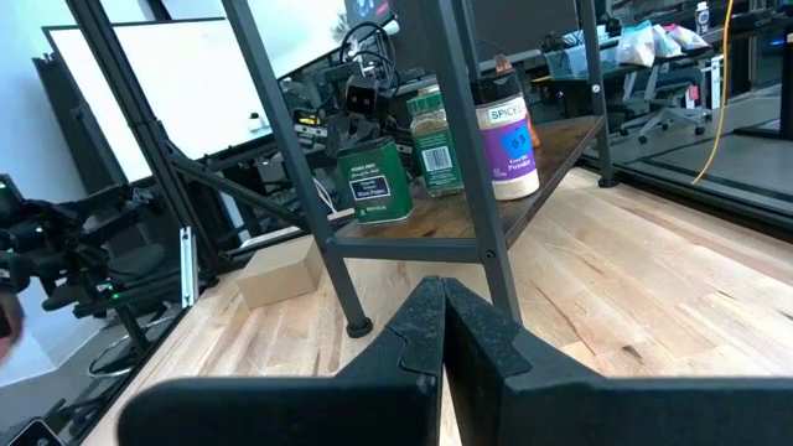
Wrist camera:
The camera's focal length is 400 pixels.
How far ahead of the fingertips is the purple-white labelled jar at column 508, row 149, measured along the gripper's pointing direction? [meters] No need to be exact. 0.26 meters.
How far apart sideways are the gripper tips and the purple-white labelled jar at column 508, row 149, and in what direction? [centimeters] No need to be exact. Right: 8 centimeters.
